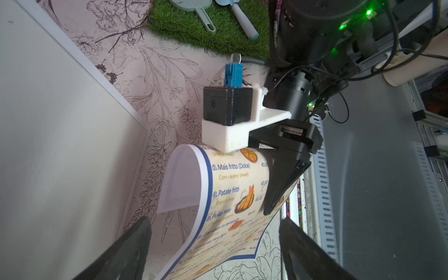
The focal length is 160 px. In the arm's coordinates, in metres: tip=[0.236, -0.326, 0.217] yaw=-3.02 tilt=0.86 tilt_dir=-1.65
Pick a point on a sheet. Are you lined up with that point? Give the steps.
Sheet: at (232, 189)
Where the gripper would land if it went straight down: (210, 222)
Error right in the image ≈ 0.019 m
Error up in the image ≈ 0.022 m
Image right, in the arm's axes = (cos(yaw), sin(yaw)) = (cos(-3.02), sin(-3.02)) = (-0.993, -0.121)
Image up, in the arm's axes = (-sin(yaw), cos(yaw)) = (0.121, -0.993)
Move = error right × image right + error up × image up = 0.019 × (-0.993, -0.121) + 0.022 × (0.121, -0.993) = (-0.016, -0.024) m
New position = tip + move = (0.236, -0.326) + (-0.016, -0.024) = (0.220, -0.350) m
Length of the move = √((-0.016)² + (-0.024)²) = 0.029 m
Lined up (within 0.02 m)? 0.029 ≥ 0.02, so no
